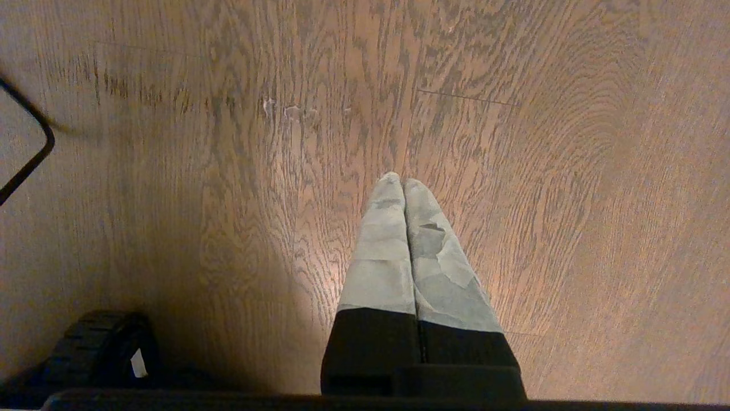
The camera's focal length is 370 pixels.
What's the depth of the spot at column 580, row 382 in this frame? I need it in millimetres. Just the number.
626

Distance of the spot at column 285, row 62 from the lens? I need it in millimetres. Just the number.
450

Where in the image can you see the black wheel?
column 103, row 343

